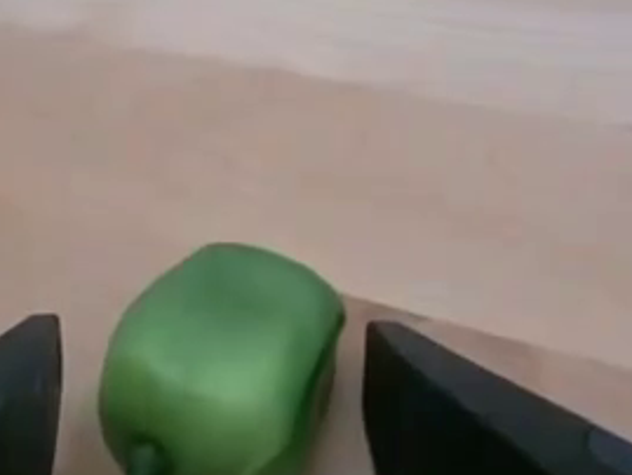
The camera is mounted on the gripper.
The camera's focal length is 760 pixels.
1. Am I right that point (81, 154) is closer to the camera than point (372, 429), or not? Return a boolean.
false
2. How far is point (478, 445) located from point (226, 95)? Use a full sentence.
The distance from point (478, 445) to point (226, 95) is 3.4 in.
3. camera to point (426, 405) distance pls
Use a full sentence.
Looking through the camera, point (426, 405) is about 3.6 in away.
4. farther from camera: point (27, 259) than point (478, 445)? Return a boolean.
true
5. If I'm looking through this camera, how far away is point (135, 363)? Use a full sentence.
The camera is separated from point (135, 363) by 3.3 in.
